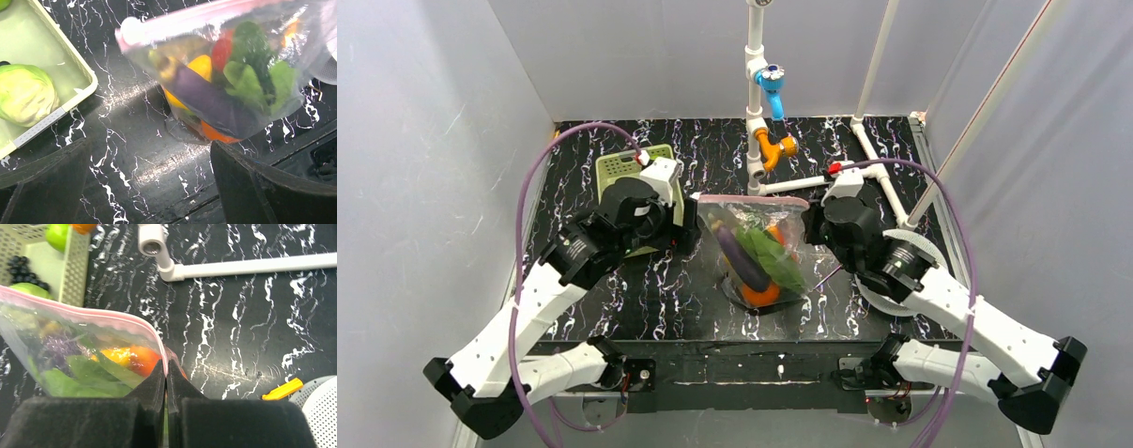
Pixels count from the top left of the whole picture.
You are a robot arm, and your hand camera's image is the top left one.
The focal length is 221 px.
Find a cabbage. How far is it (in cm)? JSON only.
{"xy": [20, 95], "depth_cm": 28.3}
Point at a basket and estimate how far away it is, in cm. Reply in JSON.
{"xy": [71, 103], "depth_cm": 30.8}
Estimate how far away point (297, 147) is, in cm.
45.7
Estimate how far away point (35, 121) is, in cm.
31.0
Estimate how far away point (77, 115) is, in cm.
38.9
